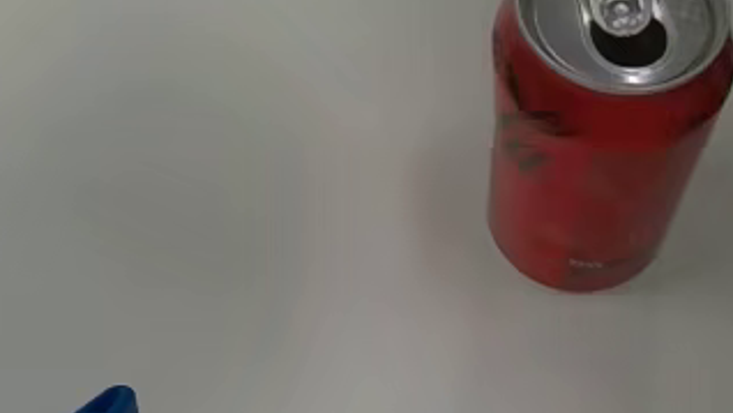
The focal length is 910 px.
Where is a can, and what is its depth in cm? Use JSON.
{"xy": [607, 79], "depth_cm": 22.4}
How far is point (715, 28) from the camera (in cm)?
23.1
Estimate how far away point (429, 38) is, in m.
0.38
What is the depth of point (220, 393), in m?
0.30
